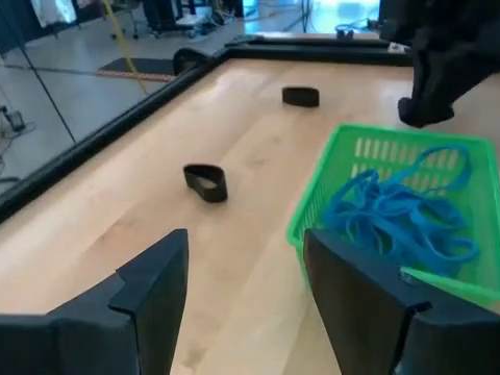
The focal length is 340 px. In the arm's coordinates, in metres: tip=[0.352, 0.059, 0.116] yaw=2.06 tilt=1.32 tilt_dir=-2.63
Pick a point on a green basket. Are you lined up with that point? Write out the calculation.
Green basket: pixel (364, 147)
Where the gripper would land if lowered vertically: below the image
Error right in the image ≈ 0.112 m
Error up in the image ≈ 0.182 m
Image right, in the arm's axes = (cos(yaw), sin(yaw)) = (cos(2.06), sin(2.06)) = (-0.470, 0.883)
Image up, in the arm's axes = (-sin(yaw), cos(yaw)) = (-0.883, -0.470)
Move = error right · image right + error up · image up = 0.112 · (-0.470, 0.883) + 0.182 · (-0.883, -0.470) = (-0.213, 0.013) m
Goal = tip + move = (0.352, 0.059) + (-0.213, 0.013) = (0.139, 0.072) m
Distance to move = √((-0.213)² + 0.013²) = 0.213 m
Lined up (within 0.02 m)? 0.213 ≥ 0.02, so no
